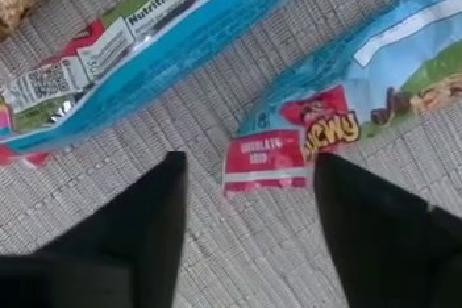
Q1. To guard the light-blue bar near (x=407, y=54) against a sideways collision with the blue bar near (x=184, y=3), on which side of the light-blue bar near (x=407, y=54) should a bumper go, right or left? Format: JSON
A1. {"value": "left"}

Q2. If a visual-servo error is the light-blue bar near (x=407, y=54)'s pixel position minus the blue bar near (x=184, y=3)'s, does the x part of that error point right or left? Format: JSON
A2. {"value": "right"}

